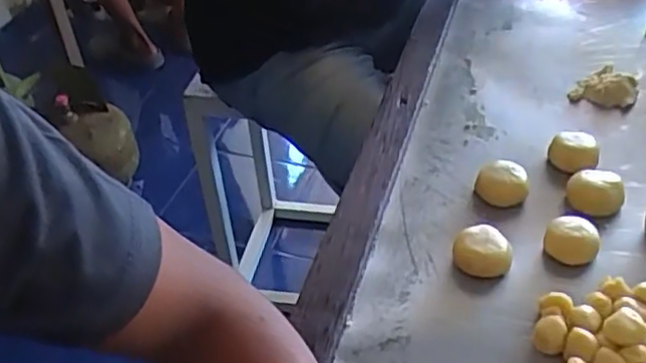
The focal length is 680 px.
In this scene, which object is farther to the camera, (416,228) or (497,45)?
(497,45)

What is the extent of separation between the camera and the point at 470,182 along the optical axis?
56.1 cm

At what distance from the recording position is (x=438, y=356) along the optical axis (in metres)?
0.44

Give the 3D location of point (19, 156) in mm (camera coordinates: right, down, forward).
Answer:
(-126, -10, 284)

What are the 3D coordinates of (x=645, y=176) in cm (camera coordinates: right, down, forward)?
(26.2, -0.4, 55.4)

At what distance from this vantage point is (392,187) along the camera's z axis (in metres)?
0.56

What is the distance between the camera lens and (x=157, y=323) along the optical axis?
0.36 meters

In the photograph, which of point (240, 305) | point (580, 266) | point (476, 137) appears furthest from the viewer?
point (476, 137)

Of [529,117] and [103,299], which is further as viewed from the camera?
[529,117]

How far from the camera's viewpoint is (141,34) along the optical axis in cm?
200.7

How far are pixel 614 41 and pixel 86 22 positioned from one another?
200.4 centimetres

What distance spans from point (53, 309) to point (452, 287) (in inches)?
11.09

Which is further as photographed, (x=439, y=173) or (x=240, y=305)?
(x=439, y=173)

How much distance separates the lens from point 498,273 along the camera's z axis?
1.570 feet

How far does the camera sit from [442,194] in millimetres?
554

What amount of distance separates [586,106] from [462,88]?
114 millimetres

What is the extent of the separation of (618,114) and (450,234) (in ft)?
0.74

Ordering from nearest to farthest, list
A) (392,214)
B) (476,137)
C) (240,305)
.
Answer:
1. (240,305)
2. (392,214)
3. (476,137)

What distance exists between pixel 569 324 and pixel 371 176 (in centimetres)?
19.4

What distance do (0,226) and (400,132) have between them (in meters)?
0.38

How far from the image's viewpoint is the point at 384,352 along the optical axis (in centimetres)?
43.7

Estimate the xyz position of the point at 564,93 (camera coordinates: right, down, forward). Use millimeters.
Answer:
(229, -83, 647)

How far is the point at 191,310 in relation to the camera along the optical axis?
0.36m
